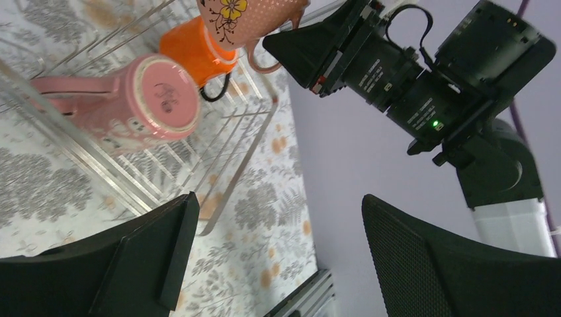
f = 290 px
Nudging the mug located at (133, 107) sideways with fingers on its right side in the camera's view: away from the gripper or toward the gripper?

away from the gripper

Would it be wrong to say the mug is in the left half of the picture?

no

